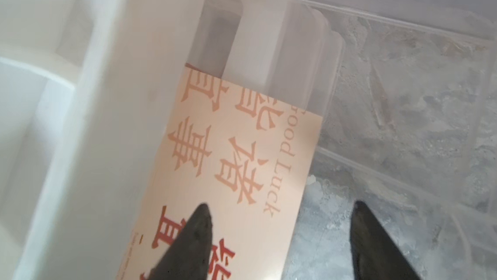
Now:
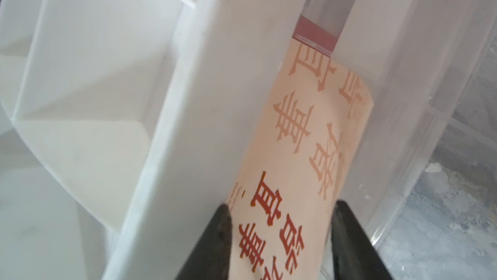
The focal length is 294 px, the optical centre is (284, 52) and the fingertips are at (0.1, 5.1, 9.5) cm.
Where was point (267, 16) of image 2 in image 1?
[150, 89]
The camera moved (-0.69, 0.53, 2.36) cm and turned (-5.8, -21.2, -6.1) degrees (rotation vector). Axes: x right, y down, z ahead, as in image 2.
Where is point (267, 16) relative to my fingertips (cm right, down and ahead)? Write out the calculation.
In image 1: (150, 89)
Lens distortion: small, but non-square pixels can throw off triangulation
Estimated depth ≈ 7.9 cm
Right of the camera = (x - centre x) × depth / focal length = (267 - 284) × 7.9 / 294 = -0.5 cm
Down from the camera = (y - centre y) × depth / focal length = (16 - 52) × 7.9 / 294 = -1.0 cm
From the fingertips = (right, down, depth) - fingertips = (-0.5, -1.0, 7.9) - (0.1, 5.1, 9.5) = (-0.6, -6.1, -1.6) cm
Would the fingertips close on that exact spot? no
